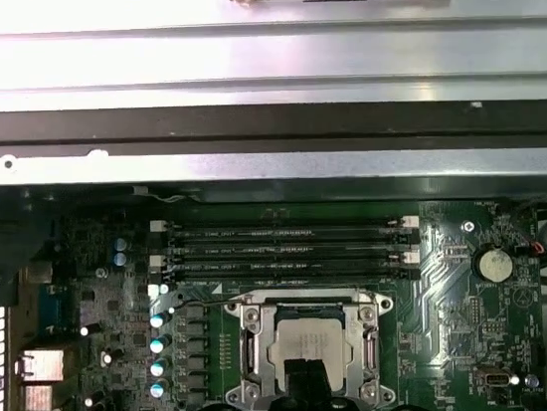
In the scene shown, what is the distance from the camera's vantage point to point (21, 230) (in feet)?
0.601

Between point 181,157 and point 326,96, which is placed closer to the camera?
point 181,157

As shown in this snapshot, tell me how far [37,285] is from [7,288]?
0.071 ft

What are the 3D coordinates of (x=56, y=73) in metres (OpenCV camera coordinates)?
(-0.153, -0.093, 0.283)

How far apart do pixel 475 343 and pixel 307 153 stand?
203 mm

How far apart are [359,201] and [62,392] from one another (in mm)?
207

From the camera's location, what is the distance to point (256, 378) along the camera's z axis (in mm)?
233

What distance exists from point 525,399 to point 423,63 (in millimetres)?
226

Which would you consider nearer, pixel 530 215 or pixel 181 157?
pixel 181 157

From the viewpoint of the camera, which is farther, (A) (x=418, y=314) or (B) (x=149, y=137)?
(A) (x=418, y=314)

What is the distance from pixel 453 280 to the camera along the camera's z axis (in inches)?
9.35

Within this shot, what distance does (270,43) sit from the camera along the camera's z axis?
27.9 cm

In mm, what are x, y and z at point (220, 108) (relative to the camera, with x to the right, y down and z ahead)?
(-13, -23, 97)

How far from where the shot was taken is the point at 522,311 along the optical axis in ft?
0.768

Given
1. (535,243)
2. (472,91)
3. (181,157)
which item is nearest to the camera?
(181,157)

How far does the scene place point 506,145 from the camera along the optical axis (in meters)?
0.094

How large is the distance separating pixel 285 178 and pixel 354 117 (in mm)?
22

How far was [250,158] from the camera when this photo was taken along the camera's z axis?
97mm

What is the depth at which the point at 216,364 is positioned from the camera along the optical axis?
0.238 meters

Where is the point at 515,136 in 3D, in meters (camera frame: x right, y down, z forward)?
(0.059, -0.017, 0.094)

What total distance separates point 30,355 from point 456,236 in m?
0.256

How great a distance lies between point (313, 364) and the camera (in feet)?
0.484

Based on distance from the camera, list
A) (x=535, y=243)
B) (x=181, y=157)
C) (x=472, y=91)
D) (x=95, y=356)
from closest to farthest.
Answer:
(x=181, y=157), (x=535, y=243), (x=95, y=356), (x=472, y=91)
